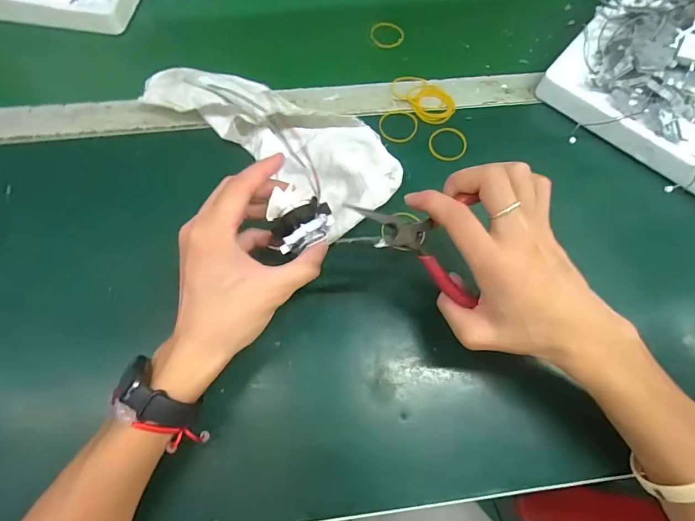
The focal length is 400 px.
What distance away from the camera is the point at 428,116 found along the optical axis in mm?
413

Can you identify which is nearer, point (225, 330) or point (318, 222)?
point (225, 330)

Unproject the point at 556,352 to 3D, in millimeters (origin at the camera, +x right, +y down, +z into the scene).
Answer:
(132, 58, 253)

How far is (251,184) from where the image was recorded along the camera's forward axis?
0.867 ft

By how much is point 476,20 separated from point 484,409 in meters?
0.44

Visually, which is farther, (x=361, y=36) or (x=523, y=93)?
(x=361, y=36)

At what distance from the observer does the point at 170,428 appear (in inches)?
10.12

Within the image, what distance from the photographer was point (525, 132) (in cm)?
44.9

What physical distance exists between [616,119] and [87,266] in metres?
0.62

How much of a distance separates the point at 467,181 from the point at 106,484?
28.7 cm

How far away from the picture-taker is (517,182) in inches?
9.80

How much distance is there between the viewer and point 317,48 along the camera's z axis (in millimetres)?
539

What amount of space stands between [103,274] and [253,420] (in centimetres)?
30.1

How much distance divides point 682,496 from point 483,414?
0.493 feet

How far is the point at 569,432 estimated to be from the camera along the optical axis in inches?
12.97

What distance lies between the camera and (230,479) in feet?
1.24

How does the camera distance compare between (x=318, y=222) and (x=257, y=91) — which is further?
(x=257, y=91)

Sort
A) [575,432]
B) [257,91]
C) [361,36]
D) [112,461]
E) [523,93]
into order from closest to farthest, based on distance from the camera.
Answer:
[112,461], [575,432], [257,91], [523,93], [361,36]

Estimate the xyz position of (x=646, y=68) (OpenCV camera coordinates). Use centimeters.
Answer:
(28.5, -18.3, 38.1)

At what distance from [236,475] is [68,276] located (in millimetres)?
334

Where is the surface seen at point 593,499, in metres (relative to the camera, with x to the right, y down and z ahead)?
(0.525, 0.511, 0.856)

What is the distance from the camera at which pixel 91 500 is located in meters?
0.23

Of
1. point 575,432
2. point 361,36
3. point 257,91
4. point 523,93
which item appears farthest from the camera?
point 361,36
